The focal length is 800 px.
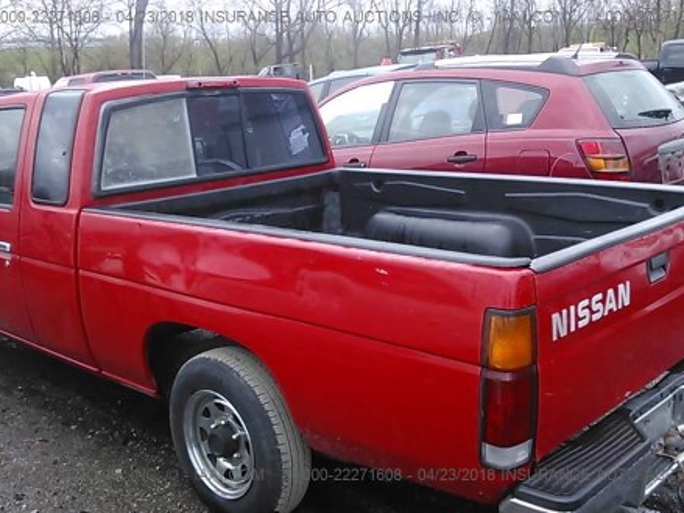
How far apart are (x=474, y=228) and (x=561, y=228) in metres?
0.77

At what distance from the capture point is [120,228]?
345 centimetres

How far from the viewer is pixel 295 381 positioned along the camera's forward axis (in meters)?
2.87

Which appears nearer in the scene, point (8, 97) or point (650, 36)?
point (8, 97)

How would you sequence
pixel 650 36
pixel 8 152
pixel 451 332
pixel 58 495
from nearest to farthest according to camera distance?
pixel 451 332 < pixel 58 495 < pixel 8 152 < pixel 650 36

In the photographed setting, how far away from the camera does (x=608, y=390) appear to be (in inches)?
107

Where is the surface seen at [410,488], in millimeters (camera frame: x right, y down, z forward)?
(311, 1057, 3640)

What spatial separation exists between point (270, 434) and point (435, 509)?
0.91 m

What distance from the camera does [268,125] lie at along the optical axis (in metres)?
4.57

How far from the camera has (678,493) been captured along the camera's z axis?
11.7ft

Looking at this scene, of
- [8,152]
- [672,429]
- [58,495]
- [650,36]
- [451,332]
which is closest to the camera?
[451,332]

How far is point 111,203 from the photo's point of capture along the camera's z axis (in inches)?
149

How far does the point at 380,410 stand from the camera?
2.60m

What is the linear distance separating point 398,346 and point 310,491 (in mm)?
1406

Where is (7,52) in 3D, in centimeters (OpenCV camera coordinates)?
(-2061, -1257, 4880)

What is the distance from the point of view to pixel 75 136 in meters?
3.80

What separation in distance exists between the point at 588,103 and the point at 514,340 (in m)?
4.40

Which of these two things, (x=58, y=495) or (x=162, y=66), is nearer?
(x=58, y=495)

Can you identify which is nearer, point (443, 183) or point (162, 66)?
point (443, 183)

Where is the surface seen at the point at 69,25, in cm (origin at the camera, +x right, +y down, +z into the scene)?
(-1344, -1136, 3930)

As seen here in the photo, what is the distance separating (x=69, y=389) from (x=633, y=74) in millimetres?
5172

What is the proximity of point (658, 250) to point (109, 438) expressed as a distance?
2837 mm

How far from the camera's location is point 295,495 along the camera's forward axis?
10.2ft
